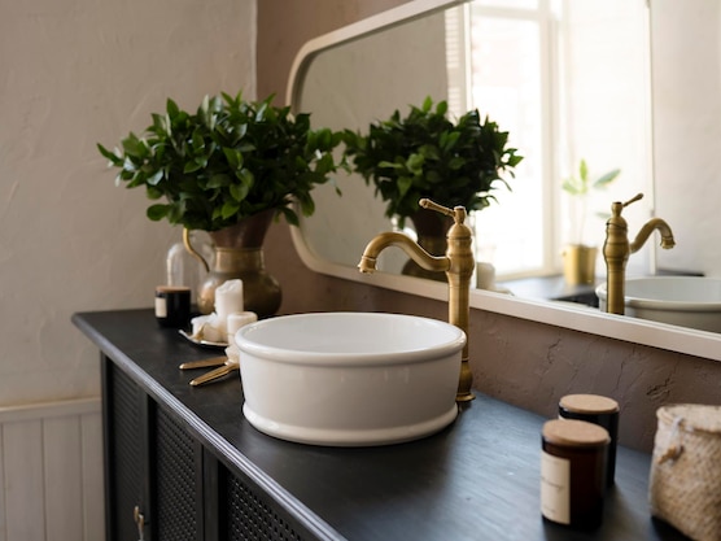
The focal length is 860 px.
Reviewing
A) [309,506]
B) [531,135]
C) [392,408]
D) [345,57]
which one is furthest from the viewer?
[345,57]

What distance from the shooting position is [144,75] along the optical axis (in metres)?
2.29

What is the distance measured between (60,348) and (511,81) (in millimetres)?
1427

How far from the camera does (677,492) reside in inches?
33.2

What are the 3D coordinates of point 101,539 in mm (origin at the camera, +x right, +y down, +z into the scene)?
(-697, 723, 2305)

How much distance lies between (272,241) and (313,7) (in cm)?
63

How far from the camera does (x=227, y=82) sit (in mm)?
2400

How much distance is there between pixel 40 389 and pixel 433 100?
1317 millimetres

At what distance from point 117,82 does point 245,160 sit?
0.72 meters

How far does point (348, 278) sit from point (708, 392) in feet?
3.26

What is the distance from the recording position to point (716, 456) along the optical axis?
805 mm

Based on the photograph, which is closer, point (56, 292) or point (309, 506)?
point (309, 506)

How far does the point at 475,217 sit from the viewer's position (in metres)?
1.52

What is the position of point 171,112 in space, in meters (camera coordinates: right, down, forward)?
(-0.39, -0.33, 1.76)

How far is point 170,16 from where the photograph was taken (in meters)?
2.32

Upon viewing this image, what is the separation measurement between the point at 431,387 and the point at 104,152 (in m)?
1.05

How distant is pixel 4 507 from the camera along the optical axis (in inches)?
86.6

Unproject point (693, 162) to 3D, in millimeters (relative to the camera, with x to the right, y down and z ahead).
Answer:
(435, -141, 1117)

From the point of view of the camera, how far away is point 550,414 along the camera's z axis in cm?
136

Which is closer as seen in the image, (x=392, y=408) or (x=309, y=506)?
(x=309, y=506)

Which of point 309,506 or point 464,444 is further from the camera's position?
point 464,444

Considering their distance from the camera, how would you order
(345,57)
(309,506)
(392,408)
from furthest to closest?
1. (345,57)
2. (392,408)
3. (309,506)

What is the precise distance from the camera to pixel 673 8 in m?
1.13
